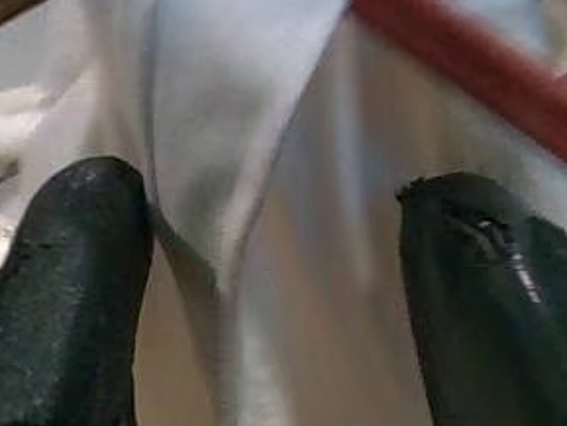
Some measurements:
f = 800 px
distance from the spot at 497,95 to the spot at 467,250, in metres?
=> About 0.021 m
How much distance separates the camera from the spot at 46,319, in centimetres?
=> About 6.4 cm
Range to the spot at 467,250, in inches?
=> About 3.1 in
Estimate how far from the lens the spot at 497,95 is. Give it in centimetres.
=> About 9.1 cm
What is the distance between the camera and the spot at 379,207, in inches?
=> About 3.9 in
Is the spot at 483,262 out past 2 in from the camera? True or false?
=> True
